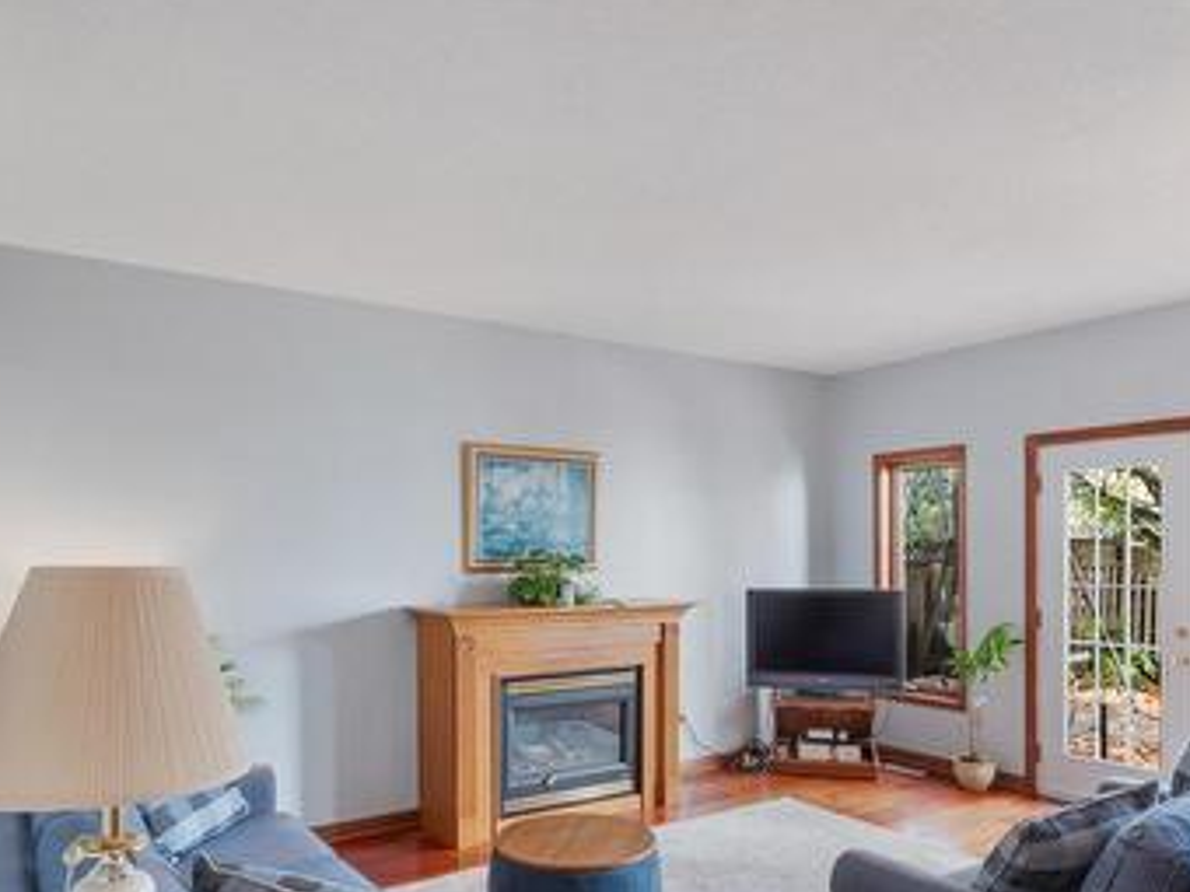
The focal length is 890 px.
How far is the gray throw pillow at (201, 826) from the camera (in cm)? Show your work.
Edges: (149, 839), (249, 799)
True size ≈ 35.7 cm
Size in pixels = sqrt((249 - 149)^2 + (839 - 799)^2) = 108 px
Depth = focal length * true size / size in pixels = 890 * 35.7 / 108 = 294.2 cm
